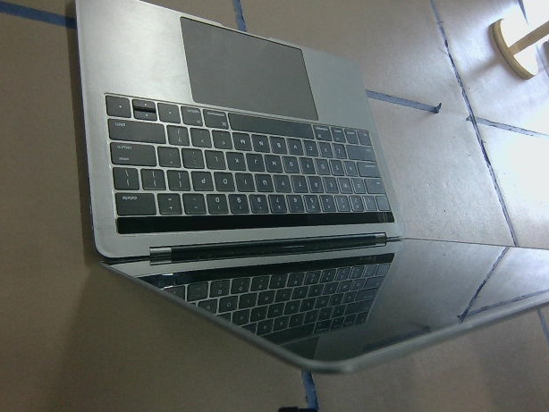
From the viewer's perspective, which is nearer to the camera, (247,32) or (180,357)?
(180,357)

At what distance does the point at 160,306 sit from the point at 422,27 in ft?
1.933

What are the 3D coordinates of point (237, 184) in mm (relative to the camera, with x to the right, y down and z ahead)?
(-30, -17, 338)

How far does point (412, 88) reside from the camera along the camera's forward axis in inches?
22.25

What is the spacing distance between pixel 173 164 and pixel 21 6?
0.501ft

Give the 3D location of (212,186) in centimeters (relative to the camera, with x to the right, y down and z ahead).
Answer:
(-4.8, -1.5, 32.4)

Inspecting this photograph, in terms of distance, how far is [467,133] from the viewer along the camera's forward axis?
61.1 cm

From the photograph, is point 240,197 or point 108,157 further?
point 240,197

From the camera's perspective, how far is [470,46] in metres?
0.730

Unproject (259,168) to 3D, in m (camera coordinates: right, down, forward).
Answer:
(-0.013, -0.032, 0.357)

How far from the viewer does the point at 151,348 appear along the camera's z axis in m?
0.266

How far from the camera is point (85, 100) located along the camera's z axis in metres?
0.289

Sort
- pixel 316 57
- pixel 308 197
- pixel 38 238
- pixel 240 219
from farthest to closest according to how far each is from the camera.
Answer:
1. pixel 316 57
2. pixel 308 197
3. pixel 240 219
4. pixel 38 238

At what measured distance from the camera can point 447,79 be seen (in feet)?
2.077

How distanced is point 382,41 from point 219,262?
0.410 m

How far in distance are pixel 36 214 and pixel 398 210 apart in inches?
13.29

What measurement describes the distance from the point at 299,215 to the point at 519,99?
630 millimetres

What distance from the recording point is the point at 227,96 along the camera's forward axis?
36.5 cm

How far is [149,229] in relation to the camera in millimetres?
285

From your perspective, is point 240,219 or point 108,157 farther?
point 240,219

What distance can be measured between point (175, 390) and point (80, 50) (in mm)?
245

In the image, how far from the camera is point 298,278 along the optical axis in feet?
0.736

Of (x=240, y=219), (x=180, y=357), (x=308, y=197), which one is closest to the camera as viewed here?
(x=180, y=357)
